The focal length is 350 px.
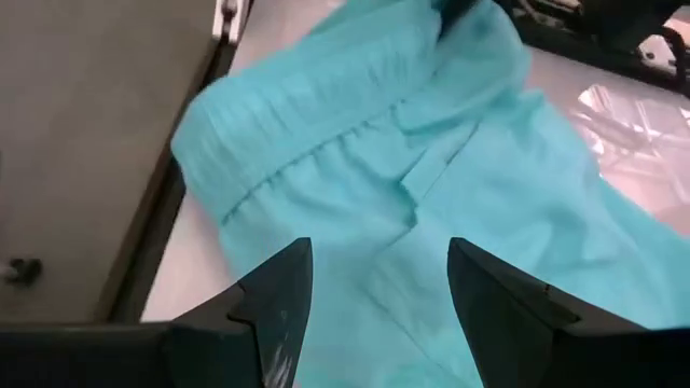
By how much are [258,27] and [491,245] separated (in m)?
0.235

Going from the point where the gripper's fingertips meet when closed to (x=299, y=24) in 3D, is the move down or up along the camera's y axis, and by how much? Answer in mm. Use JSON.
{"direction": "up", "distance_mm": 159}

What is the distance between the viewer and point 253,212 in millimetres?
187

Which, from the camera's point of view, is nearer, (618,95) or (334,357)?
(334,357)

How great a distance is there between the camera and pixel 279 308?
7.1cm

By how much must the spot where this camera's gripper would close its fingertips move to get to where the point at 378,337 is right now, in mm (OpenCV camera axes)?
(6, 57, 73)

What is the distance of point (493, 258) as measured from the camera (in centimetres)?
8.8

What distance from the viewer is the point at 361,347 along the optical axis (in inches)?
7.04

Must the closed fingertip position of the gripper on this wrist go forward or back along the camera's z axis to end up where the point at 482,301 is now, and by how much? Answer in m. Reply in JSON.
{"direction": "back", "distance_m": 0.027}

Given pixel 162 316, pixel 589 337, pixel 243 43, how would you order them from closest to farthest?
pixel 589 337 < pixel 162 316 < pixel 243 43

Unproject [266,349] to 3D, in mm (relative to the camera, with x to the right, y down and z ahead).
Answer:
(-15, 29, 64)

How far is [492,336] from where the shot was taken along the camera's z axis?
79 mm

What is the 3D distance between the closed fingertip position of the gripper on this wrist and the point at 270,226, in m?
0.092

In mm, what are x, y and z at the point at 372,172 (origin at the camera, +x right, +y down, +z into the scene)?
(16, -14, 218)

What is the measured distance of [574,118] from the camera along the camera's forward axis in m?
0.322

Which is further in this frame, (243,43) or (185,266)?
(243,43)

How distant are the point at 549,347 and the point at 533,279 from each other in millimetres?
19

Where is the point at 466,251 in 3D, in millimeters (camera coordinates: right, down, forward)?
(32, 15, 93)

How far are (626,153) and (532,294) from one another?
337 mm

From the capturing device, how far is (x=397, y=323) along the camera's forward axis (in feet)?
0.612

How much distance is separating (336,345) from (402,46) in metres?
0.190

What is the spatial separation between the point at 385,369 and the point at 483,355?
0.108 metres

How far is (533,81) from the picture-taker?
333 millimetres

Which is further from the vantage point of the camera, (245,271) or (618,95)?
(618,95)

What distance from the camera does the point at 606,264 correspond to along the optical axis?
22.6cm

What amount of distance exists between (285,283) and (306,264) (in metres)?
0.018

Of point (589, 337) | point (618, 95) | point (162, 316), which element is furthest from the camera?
point (618, 95)
